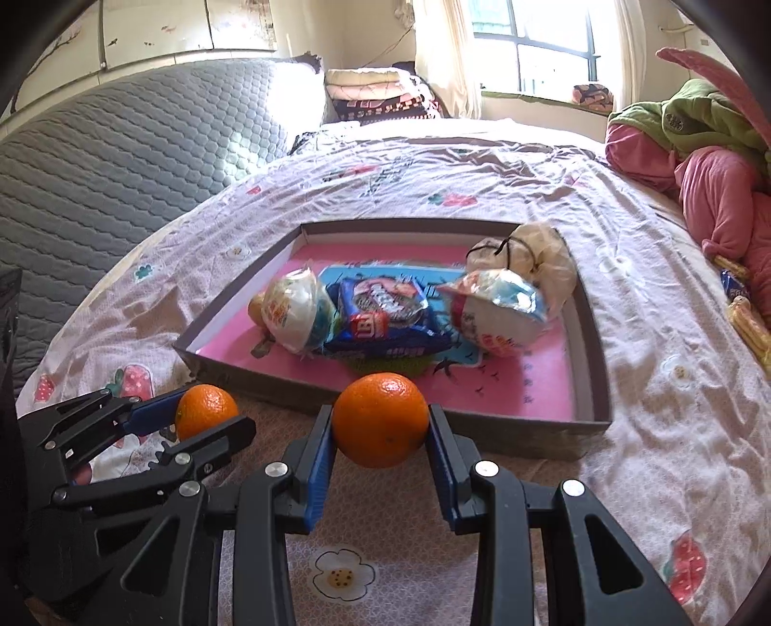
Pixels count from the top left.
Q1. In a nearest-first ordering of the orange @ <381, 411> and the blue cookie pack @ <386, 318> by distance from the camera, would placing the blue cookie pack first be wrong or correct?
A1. wrong

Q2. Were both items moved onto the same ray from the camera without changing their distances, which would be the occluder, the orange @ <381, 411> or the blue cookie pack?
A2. the orange

